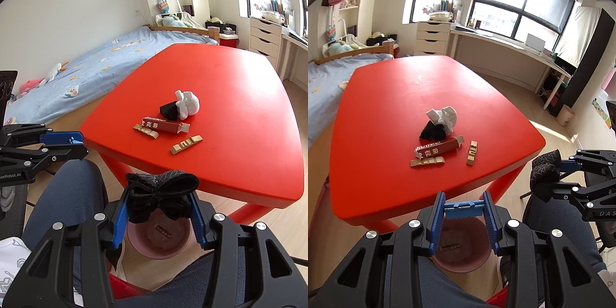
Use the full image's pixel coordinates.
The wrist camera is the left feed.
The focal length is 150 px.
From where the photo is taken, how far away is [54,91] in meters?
0.828

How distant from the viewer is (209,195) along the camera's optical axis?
641mm

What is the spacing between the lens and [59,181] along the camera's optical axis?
25.6cm

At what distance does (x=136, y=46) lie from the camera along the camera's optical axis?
100.0cm

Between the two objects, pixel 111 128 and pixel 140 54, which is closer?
pixel 111 128

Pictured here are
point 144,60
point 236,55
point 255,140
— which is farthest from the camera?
point 144,60

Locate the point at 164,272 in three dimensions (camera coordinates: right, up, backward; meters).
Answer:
(0.040, -0.519, -0.481)

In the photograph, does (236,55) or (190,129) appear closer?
(190,129)

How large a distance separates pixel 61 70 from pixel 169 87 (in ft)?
4.957

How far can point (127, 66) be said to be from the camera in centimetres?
67.1

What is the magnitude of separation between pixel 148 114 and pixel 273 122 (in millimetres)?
281

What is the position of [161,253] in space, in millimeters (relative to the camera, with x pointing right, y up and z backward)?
(26, -353, -433)

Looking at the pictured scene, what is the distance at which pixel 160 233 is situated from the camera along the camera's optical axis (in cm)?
56.9

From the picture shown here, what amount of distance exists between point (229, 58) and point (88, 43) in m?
1.613

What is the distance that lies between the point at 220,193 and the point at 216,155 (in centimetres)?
6.3

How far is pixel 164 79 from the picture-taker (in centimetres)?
39.5

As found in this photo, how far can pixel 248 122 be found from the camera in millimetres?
248
